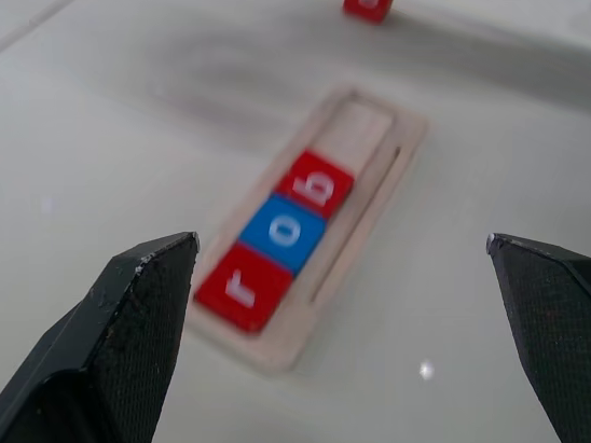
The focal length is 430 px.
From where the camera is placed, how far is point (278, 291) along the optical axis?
0.182 metres

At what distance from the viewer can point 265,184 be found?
0.217 metres

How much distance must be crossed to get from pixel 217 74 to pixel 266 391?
18.4 cm

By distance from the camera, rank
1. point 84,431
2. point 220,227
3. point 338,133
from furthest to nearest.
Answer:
point 338,133 > point 220,227 > point 84,431

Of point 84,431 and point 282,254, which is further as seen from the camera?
point 282,254

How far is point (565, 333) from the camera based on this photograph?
7.2 centimetres

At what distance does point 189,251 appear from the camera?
0.321ft

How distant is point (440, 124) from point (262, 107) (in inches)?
4.25

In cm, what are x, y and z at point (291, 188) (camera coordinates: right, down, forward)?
(-0.2, -1.6, 21.0)

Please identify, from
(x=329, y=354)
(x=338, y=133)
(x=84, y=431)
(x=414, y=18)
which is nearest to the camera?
(x=84, y=431)

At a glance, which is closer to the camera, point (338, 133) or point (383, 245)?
point (383, 245)

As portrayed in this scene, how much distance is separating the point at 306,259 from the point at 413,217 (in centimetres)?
6.4

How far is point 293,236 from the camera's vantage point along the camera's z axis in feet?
0.647

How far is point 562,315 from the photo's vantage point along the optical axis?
0.238 feet

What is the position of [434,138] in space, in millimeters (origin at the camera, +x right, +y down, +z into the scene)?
(82, -49, 250)

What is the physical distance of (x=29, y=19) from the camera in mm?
267

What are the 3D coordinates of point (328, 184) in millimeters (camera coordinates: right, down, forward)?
(16, -18, 213)

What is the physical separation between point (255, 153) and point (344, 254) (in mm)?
75

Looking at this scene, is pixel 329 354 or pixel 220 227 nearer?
pixel 329 354

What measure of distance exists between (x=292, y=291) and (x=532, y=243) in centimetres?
11.3

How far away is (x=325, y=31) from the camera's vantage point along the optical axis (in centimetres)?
29.3

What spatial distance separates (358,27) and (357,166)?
0.426 ft

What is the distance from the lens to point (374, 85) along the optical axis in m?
0.269
